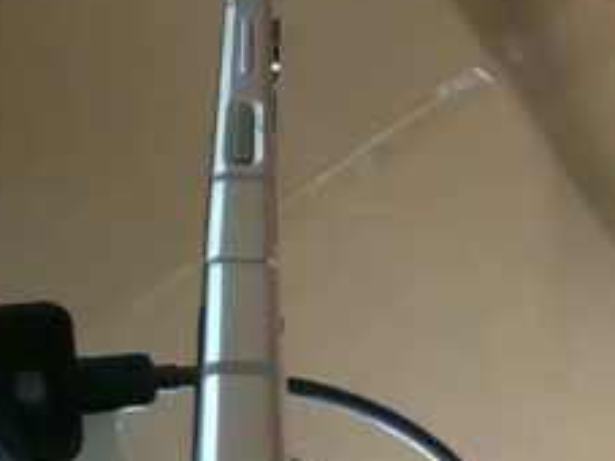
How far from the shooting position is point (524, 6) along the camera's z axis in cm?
65.7

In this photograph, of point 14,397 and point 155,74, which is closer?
point 14,397

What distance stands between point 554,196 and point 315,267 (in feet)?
0.76

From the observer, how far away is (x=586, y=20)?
562 millimetres

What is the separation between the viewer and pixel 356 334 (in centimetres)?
84.8

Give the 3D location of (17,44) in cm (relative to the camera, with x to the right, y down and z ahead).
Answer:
(-29.1, -18.5, 87.1)

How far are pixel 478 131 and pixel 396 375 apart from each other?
9.56 inches

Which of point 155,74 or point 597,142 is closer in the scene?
point 597,142

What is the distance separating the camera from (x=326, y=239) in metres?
0.85

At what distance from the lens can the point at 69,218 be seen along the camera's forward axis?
34.17 inches

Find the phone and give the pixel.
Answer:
[242,275]

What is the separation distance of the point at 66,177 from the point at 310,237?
250 mm

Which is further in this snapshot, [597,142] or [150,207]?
[150,207]

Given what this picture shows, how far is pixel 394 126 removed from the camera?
83.8 centimetres

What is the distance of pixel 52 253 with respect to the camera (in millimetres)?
871

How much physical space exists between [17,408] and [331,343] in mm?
641

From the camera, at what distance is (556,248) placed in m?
0.84

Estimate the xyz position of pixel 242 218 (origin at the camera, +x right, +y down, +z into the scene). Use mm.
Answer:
(-8, -1, 101)
